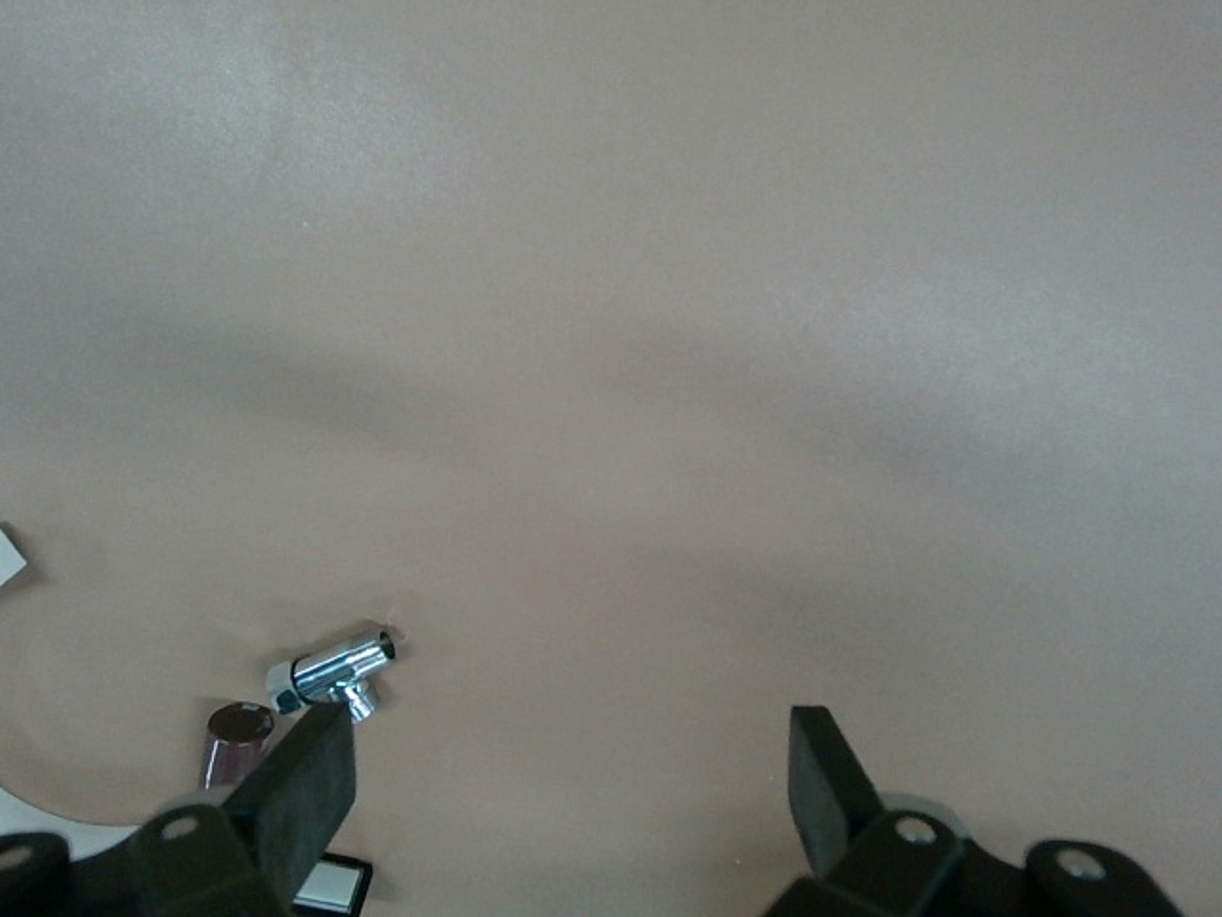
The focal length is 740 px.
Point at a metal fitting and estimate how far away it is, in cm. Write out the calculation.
Location: (333, 677)
Edge pixels: (276, 709), (384, 667)
Apparent size = sqrt((384 - 276)**2 + (709 - 667)**2) = 116 px
True size ~ 5.3 cm
Distance = focal length * true size / apparent size = 740 * 5.3 / 116 = 33.8 cm
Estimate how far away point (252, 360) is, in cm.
32.1
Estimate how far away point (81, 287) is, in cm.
30.9
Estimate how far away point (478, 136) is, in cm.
30.0
